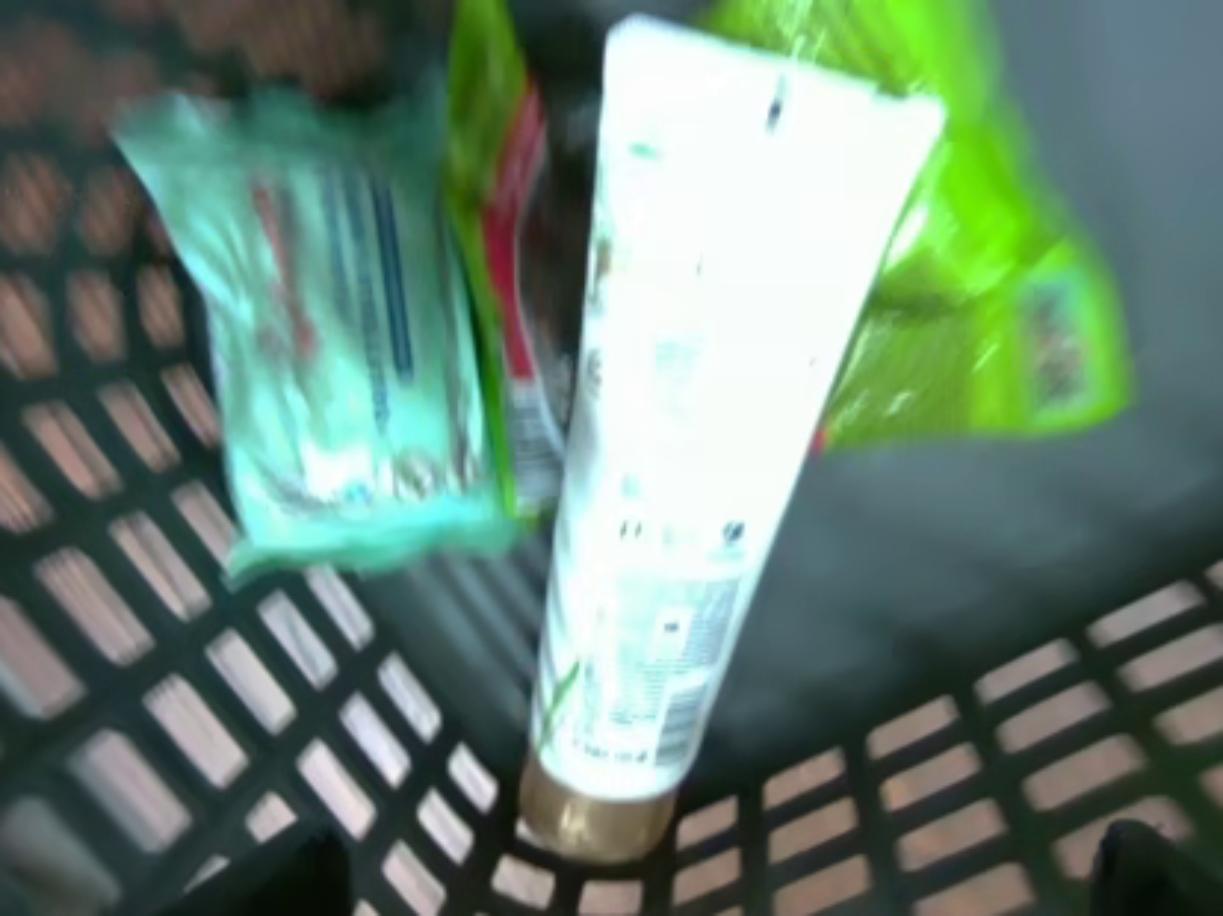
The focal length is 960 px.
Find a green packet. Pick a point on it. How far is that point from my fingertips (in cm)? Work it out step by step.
Where the fingertips would meet: pixel (696, 874), depth ≈ 9.5 cm
Green packet: pixel (293, 187), depth ≈ 23.1 cm
Forward = object depth − fingertip depth = 23.1 − 9.5 = 13.6 cm
Right of the fingertips ≈ -9.9 cm
Down from the fingertips ≈ -11.8 cm
Distance = √(forward² + right² + down²) = √(13.6² + (-9.9)² + (-11.8)²) = 20.5 cm
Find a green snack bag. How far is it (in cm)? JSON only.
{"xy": [988, 353], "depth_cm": 24.5}
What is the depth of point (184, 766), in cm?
21.1
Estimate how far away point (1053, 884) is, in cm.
21.3
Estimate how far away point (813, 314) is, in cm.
22.5
